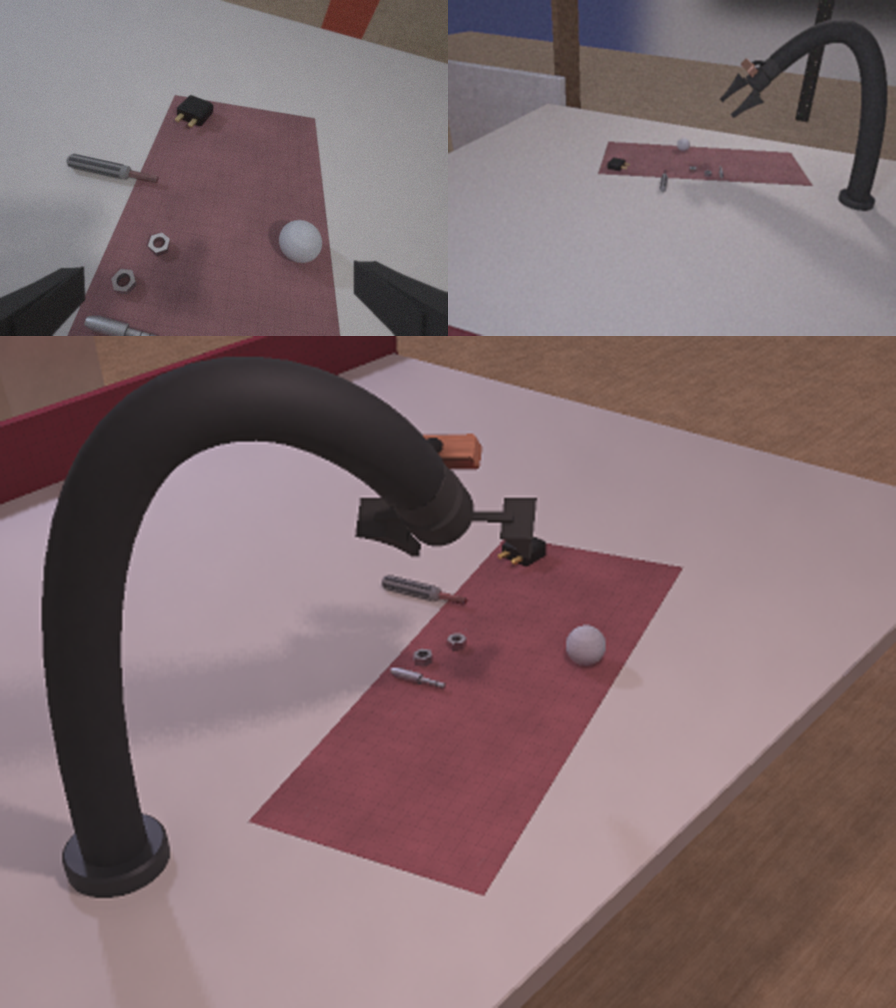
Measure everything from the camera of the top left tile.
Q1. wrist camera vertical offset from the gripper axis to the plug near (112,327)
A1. Down by 9.5 centimetres.

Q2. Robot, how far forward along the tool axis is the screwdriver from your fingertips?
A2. Approximately 23.1 centimetres.

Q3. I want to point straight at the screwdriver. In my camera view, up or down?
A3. Up.

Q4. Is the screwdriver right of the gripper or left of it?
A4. Left.

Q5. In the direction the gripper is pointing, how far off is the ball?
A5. Approximately 15.9 centimetres.

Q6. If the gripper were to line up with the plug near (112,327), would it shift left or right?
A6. Left.

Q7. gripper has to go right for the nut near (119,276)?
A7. No.

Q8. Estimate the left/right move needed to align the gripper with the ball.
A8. Right by 7.8 centimetres.

